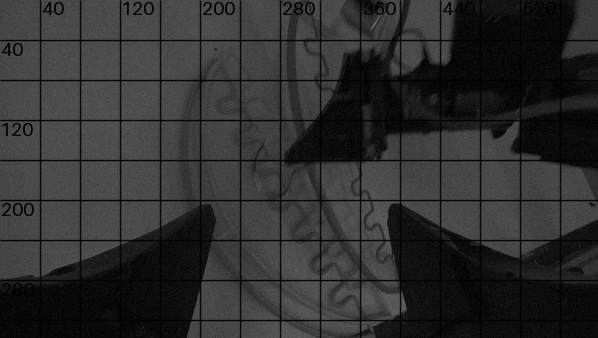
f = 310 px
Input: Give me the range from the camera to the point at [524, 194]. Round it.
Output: 57 centimetres
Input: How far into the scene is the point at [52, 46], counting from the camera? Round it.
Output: 34 centimetres
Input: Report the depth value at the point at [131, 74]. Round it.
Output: 36 centimetres
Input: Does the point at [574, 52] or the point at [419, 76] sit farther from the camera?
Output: the point at [574, 52]
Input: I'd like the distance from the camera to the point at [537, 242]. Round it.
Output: 55 centimetres
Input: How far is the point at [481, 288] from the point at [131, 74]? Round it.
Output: 41 centimetres
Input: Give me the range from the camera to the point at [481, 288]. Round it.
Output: 7 centimetres
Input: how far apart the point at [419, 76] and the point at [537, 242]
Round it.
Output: 49 centimetres
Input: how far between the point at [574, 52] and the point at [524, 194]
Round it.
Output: 38 centimetres
